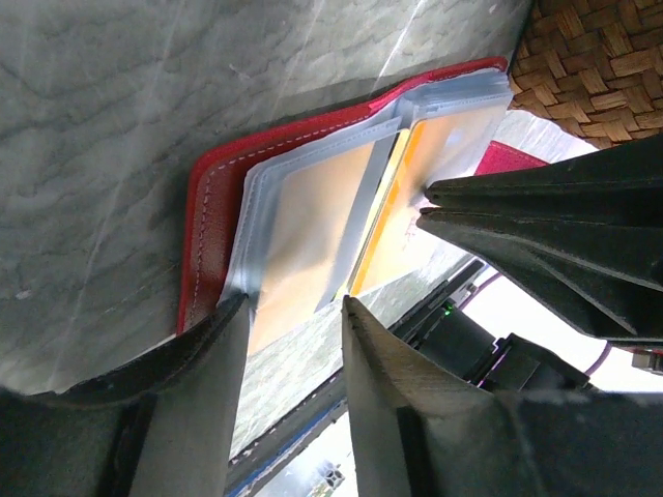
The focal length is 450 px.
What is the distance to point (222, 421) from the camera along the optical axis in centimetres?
10.9

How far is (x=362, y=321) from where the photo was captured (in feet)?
0.37

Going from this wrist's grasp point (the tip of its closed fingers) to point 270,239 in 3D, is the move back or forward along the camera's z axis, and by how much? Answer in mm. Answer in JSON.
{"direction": "back", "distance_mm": 19}

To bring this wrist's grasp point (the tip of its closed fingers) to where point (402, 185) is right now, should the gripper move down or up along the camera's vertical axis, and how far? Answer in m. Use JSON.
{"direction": "up", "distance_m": 0.041}

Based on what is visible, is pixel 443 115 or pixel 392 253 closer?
pixel 443 115

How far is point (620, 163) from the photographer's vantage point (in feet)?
0.42

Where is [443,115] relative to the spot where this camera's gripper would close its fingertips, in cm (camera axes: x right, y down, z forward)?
(5.1, -6.4, 0.5)

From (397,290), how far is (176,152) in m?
0.24

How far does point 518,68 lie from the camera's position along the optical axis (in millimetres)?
211

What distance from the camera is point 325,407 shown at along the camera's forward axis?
372 mm

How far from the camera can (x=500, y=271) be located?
0.17m

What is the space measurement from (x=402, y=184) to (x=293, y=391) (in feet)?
0.56

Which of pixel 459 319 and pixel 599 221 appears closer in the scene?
pixel 599 221

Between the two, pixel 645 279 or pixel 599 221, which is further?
pixel 599 221

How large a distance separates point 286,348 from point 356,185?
0.356ft

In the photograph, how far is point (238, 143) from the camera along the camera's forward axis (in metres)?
0.11

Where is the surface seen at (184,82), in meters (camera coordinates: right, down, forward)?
(-0.029, -0.033, 0.086)

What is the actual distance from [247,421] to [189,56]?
21.0cm

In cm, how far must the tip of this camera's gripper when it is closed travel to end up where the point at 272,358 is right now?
7.8

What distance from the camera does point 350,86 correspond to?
5.07 inches

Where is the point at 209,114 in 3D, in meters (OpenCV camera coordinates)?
(-0.026, -0.029, 0.096)

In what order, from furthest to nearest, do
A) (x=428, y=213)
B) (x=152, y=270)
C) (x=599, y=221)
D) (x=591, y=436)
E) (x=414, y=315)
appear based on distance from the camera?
(x=414, y=315) → (x=428, y=213) → (x=599, y=221) → (x=152, y=270) → (x=591, y=436)

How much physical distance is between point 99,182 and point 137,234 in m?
0.02

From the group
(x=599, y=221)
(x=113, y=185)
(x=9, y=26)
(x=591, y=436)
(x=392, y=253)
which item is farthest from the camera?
(x=392, y=253)

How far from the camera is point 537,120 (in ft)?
1.06

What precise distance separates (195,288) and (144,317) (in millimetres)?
16

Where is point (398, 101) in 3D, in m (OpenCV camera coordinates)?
(0.021, -0.046, 0.143)
